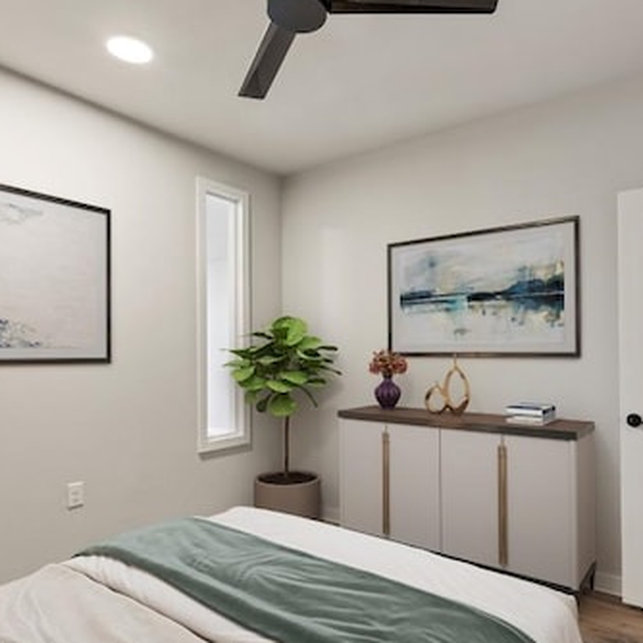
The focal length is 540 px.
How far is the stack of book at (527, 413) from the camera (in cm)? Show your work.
Opposite edges: (505, 412), (556, 415)
True size ≈ 27.5 cm
Size in the image = √((556 - 505)² + (415 - 412)²) = 51 px
Depth = focal length × true size / size in the image = 540 × 27.5 / 51 = 291.2 cm
